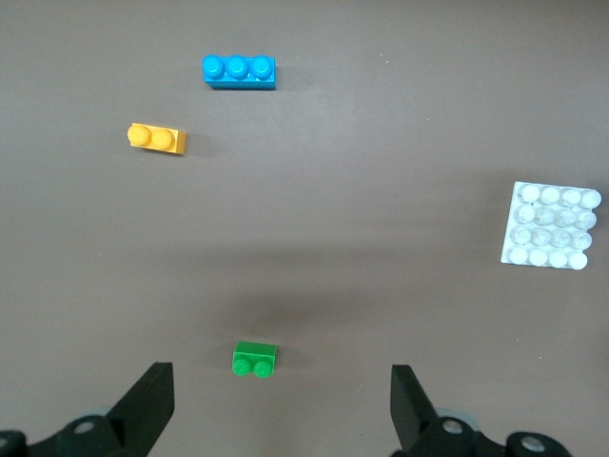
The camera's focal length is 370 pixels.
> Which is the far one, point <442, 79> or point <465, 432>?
point <442, 79>
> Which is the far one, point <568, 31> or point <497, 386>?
point <497, 386>
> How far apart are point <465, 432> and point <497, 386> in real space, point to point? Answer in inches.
24.1
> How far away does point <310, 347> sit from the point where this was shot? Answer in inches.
23.3
